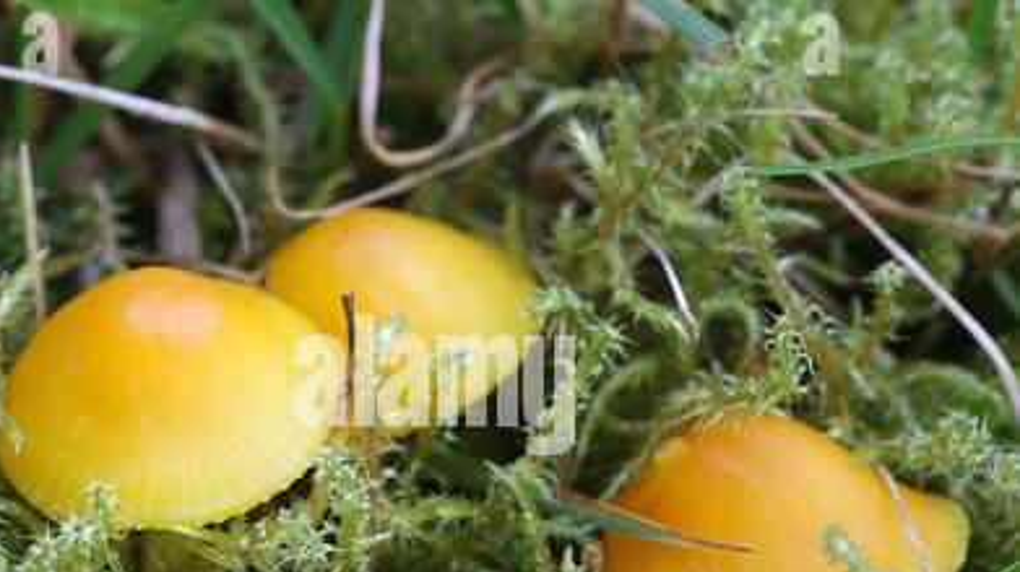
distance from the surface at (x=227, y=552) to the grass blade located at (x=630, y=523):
3 cm
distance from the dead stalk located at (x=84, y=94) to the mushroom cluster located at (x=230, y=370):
4 cm
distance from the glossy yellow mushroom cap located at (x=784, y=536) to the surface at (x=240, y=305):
5 cm
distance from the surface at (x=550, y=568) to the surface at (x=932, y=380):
4 cm
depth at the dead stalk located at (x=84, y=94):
20 cm
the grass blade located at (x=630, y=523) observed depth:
17 cm
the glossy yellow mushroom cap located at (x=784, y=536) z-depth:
17 cm
